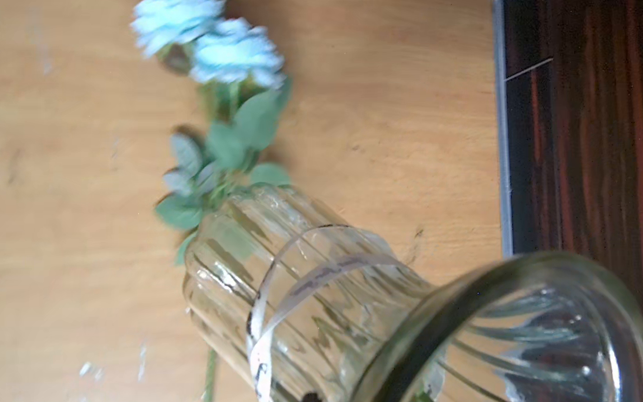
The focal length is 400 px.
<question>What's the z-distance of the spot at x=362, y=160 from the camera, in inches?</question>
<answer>16.4</answer>
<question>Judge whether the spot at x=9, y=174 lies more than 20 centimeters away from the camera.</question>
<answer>yes</answer>
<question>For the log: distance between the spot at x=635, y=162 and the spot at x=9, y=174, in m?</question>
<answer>0.555</answer>
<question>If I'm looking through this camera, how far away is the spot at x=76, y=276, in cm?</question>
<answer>32.9</answer>
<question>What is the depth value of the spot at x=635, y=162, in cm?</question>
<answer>37.6</answer>
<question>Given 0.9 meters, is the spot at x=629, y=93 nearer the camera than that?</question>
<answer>yes</answer>
